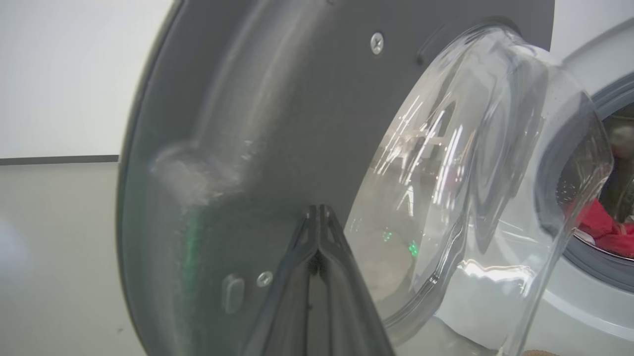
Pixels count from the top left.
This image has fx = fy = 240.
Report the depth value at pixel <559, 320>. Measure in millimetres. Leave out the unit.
397
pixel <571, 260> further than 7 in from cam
Yep.
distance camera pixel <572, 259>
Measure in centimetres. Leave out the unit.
37.1
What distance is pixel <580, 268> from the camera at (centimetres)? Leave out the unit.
36.9
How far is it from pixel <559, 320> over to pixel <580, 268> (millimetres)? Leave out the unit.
107
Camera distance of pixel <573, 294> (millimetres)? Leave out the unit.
384
